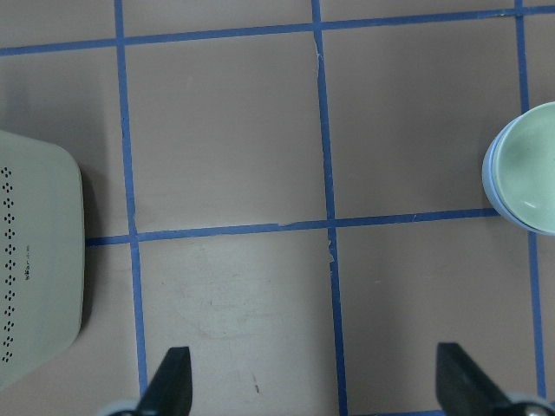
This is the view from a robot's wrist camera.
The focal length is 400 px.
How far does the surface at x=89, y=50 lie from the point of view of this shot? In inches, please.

19.3 inches.

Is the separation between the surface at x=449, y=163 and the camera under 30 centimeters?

No.

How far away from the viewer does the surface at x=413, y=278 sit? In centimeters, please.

48.7 centimeters.

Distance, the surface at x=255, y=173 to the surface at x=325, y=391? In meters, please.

0.278 meters.

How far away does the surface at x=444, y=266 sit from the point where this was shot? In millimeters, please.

486 millimeters.

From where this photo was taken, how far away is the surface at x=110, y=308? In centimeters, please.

49.1 centimeters.

